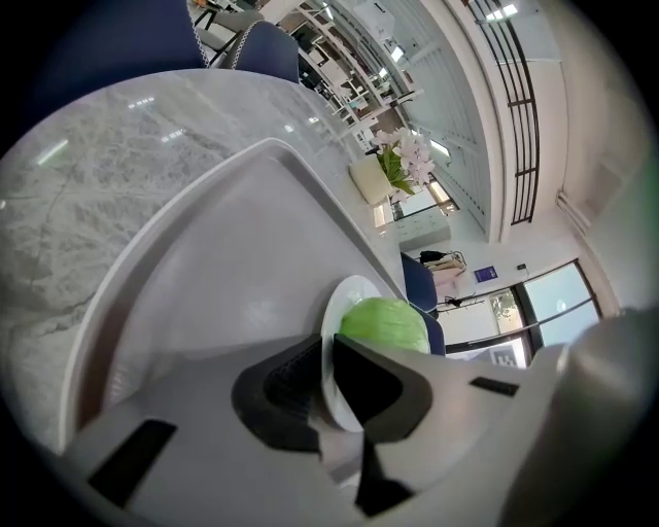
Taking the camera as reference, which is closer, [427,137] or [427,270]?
[427,270]

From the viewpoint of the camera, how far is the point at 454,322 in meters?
2.477

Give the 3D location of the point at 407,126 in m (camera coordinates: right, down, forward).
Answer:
(2.810, -4.791, 4.140)

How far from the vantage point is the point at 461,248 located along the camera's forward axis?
9.696 feet

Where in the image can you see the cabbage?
(385, 323)

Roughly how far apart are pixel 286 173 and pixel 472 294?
3559 mm

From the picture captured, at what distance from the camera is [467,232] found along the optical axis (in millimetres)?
3025

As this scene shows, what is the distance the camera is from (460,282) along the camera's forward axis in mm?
2514

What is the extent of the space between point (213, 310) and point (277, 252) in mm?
60

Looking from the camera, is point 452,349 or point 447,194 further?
point 447,194

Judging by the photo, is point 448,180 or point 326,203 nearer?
point 326,203

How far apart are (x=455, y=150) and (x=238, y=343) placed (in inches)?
189.19

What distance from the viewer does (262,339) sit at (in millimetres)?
87

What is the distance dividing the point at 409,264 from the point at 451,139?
4.019m

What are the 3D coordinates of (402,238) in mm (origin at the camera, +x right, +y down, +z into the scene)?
(1907, -577, 3768)

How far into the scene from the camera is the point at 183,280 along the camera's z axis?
6.2cm

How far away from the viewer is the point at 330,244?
170 mm

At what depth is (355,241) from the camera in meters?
0.210
